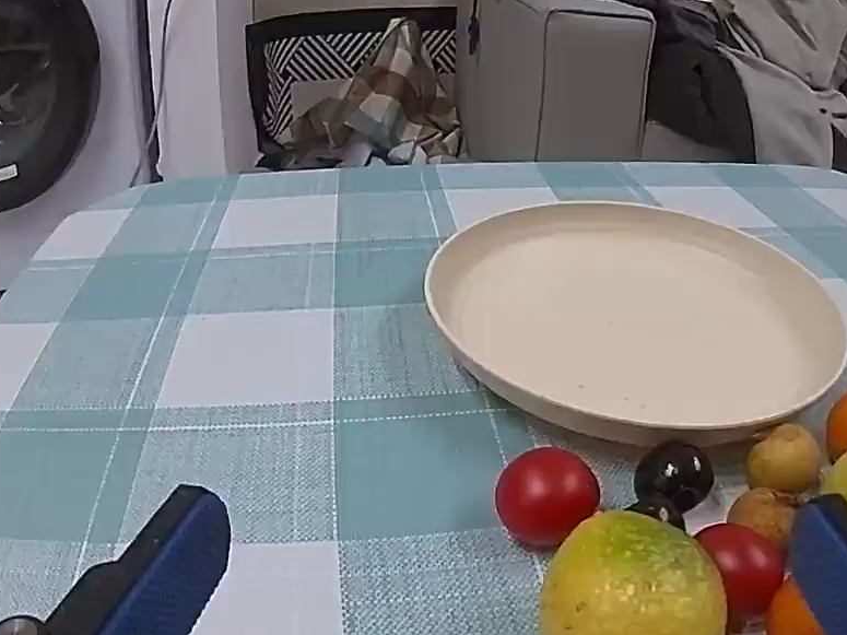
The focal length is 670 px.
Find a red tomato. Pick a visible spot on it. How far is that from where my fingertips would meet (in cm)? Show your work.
Where the fingertips would meet: pixel (506, 474), depth ≈ 13.1 cm
Red tomato: pixel (546, 489), depth ≈ 19.6 cm
Forward = object depth − fingertip depth = 19.6 − 13.1 = 6.5 cm
Right of the fingertips ≈ 1.2 cm
Down from the fingertips ≈ 2.2 cm
Distance = √(forward² + right² + down²) = √(6.5² + 1.2² + 2.2²) = 7.0 cm
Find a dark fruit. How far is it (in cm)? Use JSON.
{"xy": [680, 473], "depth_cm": 21.0}
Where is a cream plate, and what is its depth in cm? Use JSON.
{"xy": [620, 320], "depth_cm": 32.1}
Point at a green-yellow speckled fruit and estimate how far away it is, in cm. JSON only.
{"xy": [632, 607], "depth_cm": 13.8}
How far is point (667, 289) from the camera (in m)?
0.350
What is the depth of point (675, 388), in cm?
27.7
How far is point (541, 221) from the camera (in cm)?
37.6
